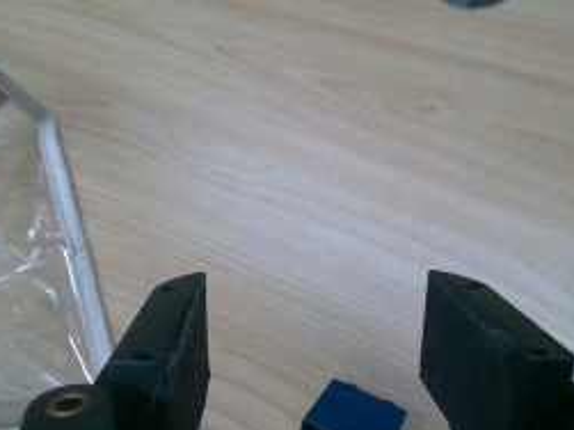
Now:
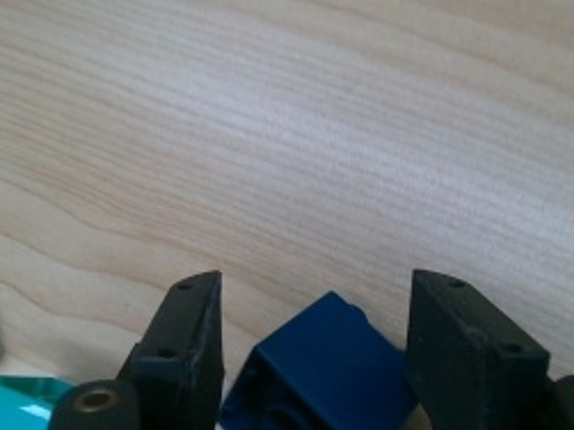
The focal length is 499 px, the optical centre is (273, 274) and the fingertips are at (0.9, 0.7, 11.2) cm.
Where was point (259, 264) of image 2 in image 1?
[301, 372]
